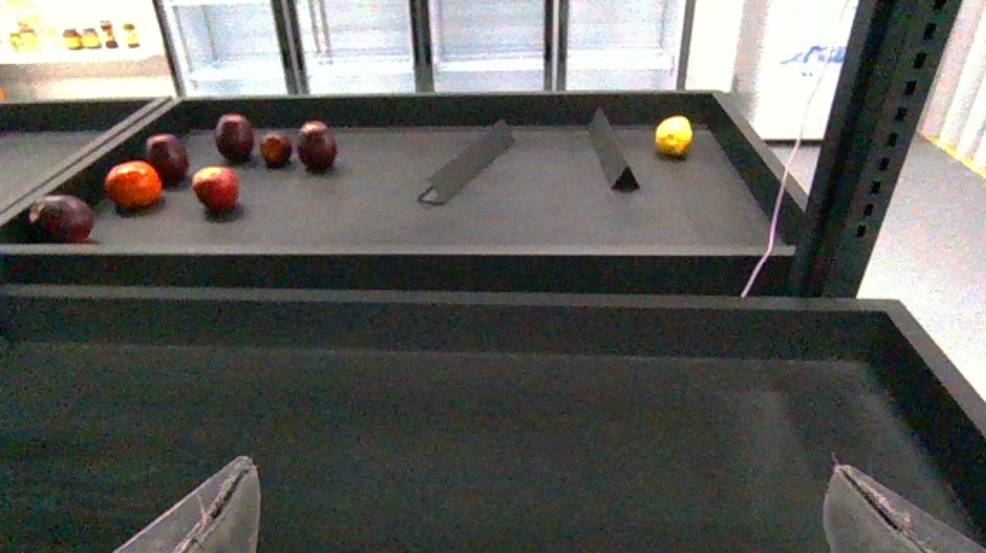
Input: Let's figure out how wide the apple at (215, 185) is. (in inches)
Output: 2.9 inches
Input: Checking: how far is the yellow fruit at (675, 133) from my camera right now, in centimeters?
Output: 127.6 centimeters
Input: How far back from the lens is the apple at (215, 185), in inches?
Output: 45.4 inches
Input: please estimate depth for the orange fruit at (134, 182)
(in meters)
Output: 1.189 meters
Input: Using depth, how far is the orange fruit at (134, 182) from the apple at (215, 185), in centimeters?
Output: 16.1 centimeters
